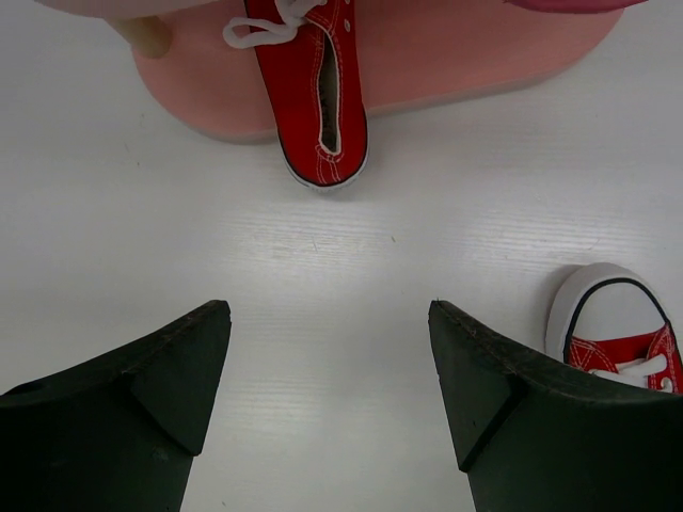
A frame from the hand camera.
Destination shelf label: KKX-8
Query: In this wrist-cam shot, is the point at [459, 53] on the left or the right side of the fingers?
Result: Right.
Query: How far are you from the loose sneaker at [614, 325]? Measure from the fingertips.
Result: Approximately 24.6 cm.
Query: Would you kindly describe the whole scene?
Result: A pale, shiny surface fills most of the view, with the two dark jaws of a gripper reaching in from the lower corners. At the top, a red shoe with white laces rests on a pink base with rounded ends, and part of another red and white shoe is visible at the lower right. A bit of something deep pink also shows at the top right edge.
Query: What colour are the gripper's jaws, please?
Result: Very dark, nearly black
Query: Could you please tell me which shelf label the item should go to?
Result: The item should go to the shelf labelled KKX-8.
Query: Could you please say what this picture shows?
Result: It shows two red and white sneakers near a pink object on a pale surface, seen between the two dark jaws of a gripper.
